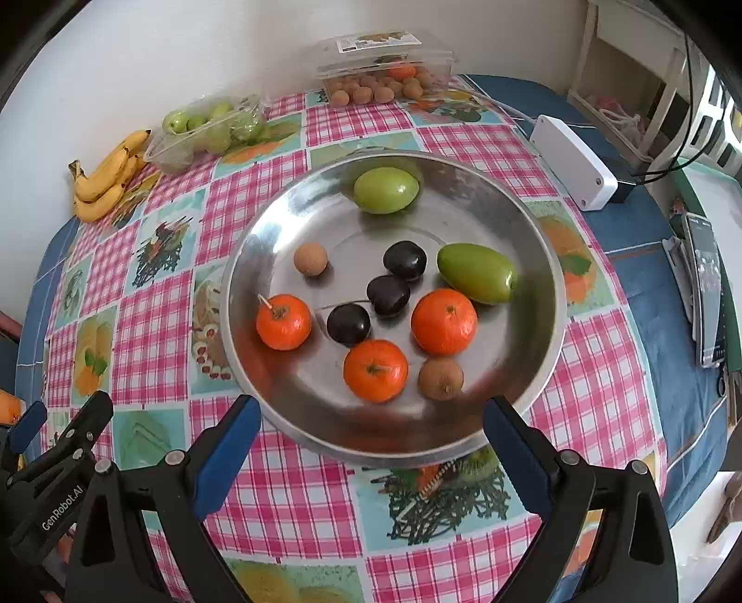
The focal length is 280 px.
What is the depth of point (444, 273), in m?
0.182
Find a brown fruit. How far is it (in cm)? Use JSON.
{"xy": [441, 378], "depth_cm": 15.4}
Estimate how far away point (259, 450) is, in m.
0.170
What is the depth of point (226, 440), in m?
0.077
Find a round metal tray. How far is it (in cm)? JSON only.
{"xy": [260, 241], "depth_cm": 20.4}
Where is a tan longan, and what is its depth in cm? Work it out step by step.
Location: (311, 259)
Edges: (299, 271), (323, 248)
Size in pixels = √((323 − 299)² + (271 − 248)²) = 33 px
Real size ≈ 2.4 cm
Distance from the camera = focal length × real size / size in pixels = 280 × 2.4 / 33 = 20.4 cm
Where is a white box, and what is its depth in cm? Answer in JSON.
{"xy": [575, 163], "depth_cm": 19.5}
